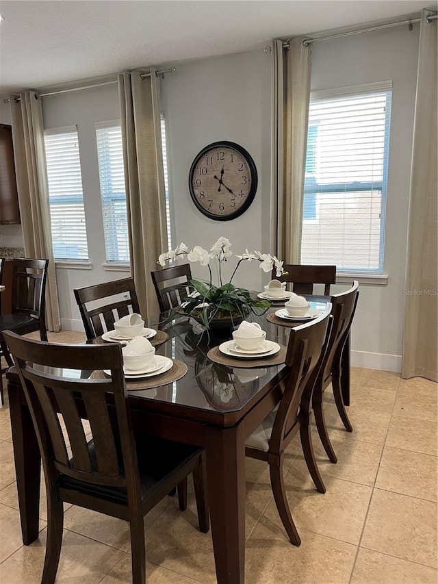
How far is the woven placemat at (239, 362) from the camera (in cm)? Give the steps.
Edge pixels: (207, 356), (286, 355)
True size: about 32.8 cm
Apparent size = sqrt((286 - 207)^2 + (356 - 355)^2) = 79 px
Focal length: about 430 px
Distance from the camera = focal length * true size / apparent size = 430 * 32.8 / 79 = 178.5 cm
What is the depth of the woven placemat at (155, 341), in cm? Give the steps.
Edge pixels: (90, 343), (167, 333)
True size: about 38.2 cm
Apparent size = sqrt((167 - 90)^2 + (343 - 333)^2) = 78 px
Distance from the camera = focal length * true size / apparent size = 430 * 38.2 / 78 = 210.6 cm
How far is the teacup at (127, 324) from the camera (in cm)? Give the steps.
Edge pixels: (115, 331), (144, 321)
True size: about 14.5 cm
Apparent size = sqrt((144 - 115)^2 + (331 - 321)^2) = 31 px
Distance from the camera = focal length * true size / apparent size = 430 * 14.5 / 31 = 201.1 cm
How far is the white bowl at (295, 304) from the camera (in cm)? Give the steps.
Edge pixels: (284, 305), (309, 305)
True size: about 13.9 cm
Apparent size = 309 - 284 = 25 px
Distance from the camera = focal length * true size / apparent size = 430 * 13.9 / 25 = 239.1 cm
